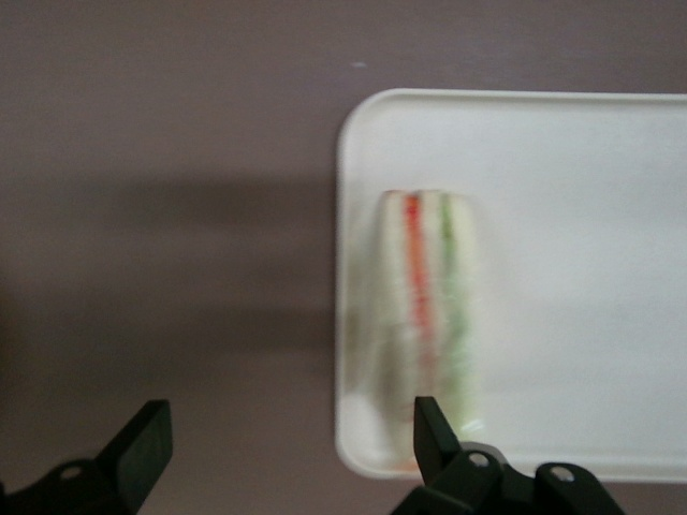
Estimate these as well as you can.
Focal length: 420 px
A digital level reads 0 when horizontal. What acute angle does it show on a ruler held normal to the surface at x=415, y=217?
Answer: approx. 71 degrees
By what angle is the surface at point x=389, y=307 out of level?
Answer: approx. 32 degrees
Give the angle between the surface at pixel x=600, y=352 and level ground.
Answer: approx. 1 degree
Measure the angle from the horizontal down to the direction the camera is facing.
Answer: approx. 75 degrees
